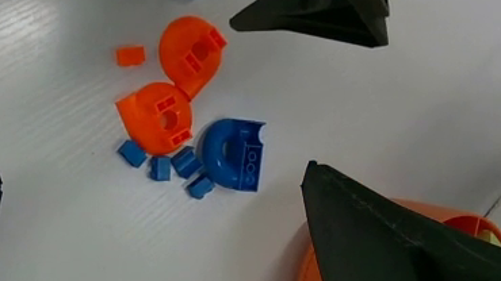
| fingertip-to-small blue brick at (130, 150) distance | 7.2 inches |
